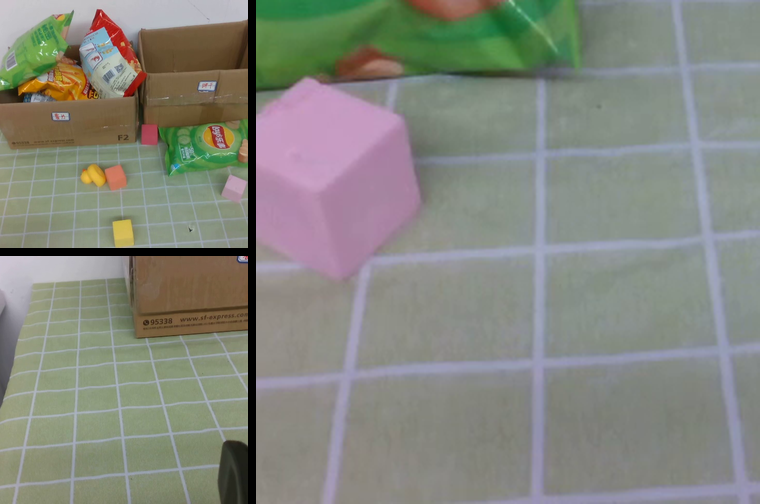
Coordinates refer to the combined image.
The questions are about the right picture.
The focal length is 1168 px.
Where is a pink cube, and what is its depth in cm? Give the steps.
Pixel: (322, 178)
Opposite edges: (265, 111), (386, 238)
Span in pixels = sqrt((386 - 265)^2 + (238 - 111)^2) = 175 px
Actual span ≈ 4.9 cm
Distance from the camera = focal length * actual span / span in pixels = 1168 * 4.9 / 175 = 32.7 cm
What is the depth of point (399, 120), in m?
0.329
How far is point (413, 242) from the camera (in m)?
0.343
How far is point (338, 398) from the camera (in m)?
0.303
